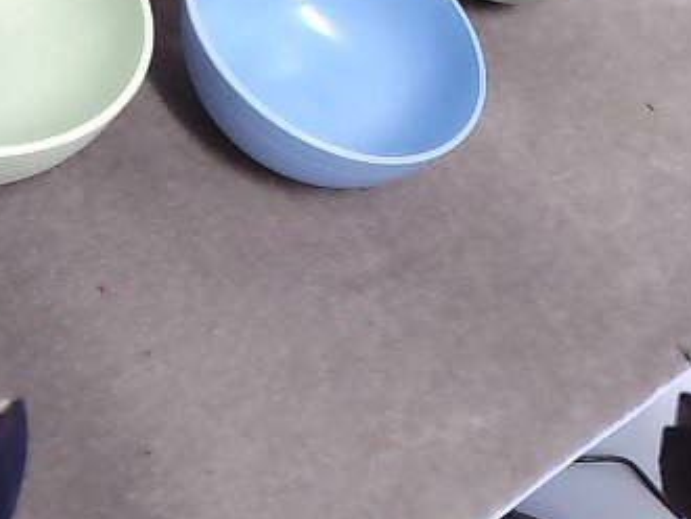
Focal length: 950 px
**Question:** Which one is more distant from the lens: point column 488, row 377 or point column 38, row 302?
**Answer:** point column 488, row 377

**Question:** What is the depth value of point column 369, row 427 in centimeters?
**Answer:** 36.8

**Question:** distance from camera to point column 212, row 415 in centimeters?
**Answer:** 34.3

**Question:** Compute the depth of point column 15, row 314 in camera coordinates. In centimeters, please.
**Answer:** 33.0

**Question:** Distance of point column 262, row 442 relative to point column 38, row 302 in centimeters?
**Answer:** 9.4

**Question:** Please compute the straight-line distance between point column 461, row 191 and point column 212, row 415. In centimeters, please.
**Answer:** 17.7

**Question:** Which one is more distant from the lens: point column 262, row 442 or point column 461, row 191?
**Answer:** point column 461, row 191

**Question:** How far is point column 488, row 377 away from point column 15, row 314 in centimeters?
**Answer:** 19.3

